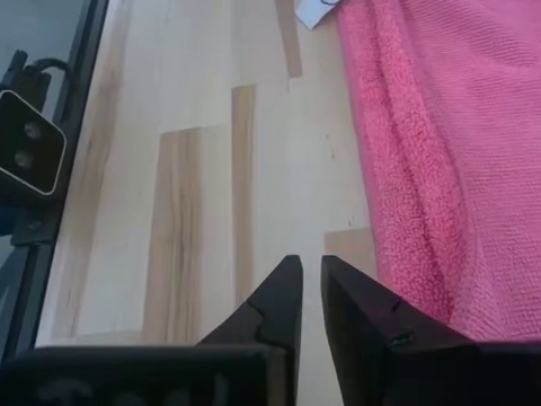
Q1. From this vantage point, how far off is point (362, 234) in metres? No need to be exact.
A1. approx. 0.17 m

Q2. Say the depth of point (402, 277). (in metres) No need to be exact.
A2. approx. 0.15 m

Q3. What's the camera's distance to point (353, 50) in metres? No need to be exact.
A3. approx. 0.22 m

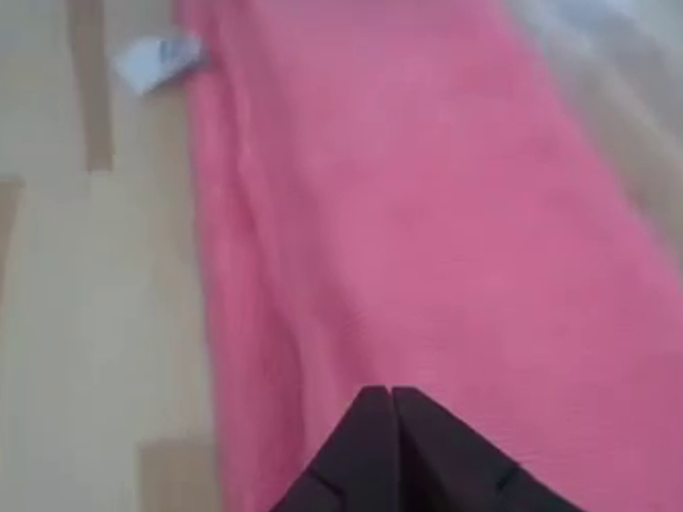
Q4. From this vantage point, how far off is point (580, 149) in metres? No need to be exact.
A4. approx. 0.27 m

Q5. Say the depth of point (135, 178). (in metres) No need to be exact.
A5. approx. 0.22 m

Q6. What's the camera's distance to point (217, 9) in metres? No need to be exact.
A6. approx. 0.30 m

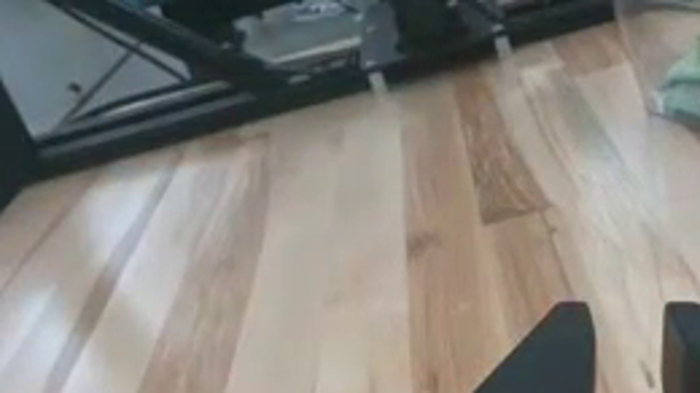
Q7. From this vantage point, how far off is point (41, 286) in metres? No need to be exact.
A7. approx. 0.59 m

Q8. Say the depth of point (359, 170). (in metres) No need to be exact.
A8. approx. 0.59 m

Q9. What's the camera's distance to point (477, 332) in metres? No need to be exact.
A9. approx. 0.38 m

